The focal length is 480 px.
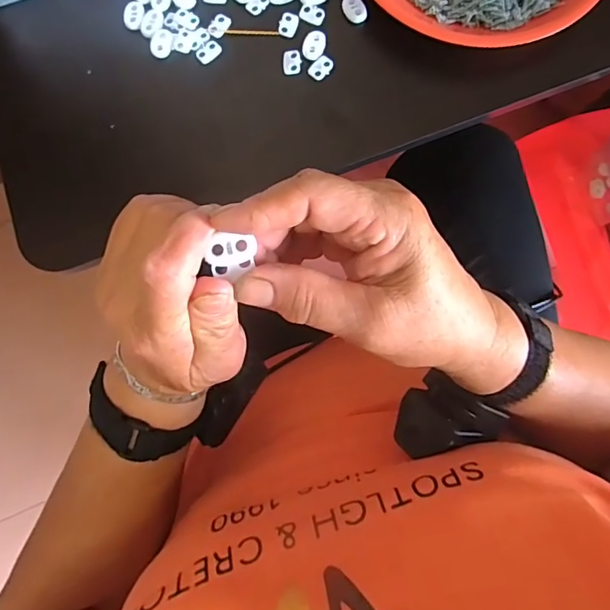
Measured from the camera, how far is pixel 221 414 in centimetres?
32.0

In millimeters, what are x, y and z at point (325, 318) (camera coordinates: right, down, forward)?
(9, 3, 202)

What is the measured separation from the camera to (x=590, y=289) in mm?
621

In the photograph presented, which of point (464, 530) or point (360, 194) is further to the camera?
point (464, 530)

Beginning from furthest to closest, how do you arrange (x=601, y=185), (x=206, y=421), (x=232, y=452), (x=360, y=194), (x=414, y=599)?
1. (x=601, y=185)
2. (x=232, y=452)
3. (x=206, y=421)
4. (x=414, y=599)
5. (x=360, y=194)

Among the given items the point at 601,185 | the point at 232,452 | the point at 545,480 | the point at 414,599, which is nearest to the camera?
the point at 414,599

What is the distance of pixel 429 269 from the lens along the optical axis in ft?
0.650

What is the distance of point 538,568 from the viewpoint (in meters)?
0.201

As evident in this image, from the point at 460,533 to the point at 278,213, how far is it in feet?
0.497

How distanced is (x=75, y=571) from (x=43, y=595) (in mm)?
20

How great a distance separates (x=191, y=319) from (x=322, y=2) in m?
0.270

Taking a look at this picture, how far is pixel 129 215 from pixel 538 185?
1.950ft

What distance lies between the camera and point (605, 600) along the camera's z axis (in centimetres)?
18.8

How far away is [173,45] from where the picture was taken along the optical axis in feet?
1.086

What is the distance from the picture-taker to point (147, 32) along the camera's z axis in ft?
1.086

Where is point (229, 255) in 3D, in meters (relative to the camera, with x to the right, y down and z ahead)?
(-0.032, -0.023, 0.203)

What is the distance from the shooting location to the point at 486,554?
212mm

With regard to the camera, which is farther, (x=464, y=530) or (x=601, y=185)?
(x=601, y=185)

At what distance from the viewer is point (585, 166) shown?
0.599 metres

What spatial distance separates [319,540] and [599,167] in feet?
1.941

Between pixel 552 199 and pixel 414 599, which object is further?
pixel 552 199

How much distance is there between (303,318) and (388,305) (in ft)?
0.117

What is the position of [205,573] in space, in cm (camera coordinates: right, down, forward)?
(-4.3, 11.3, 23.4)
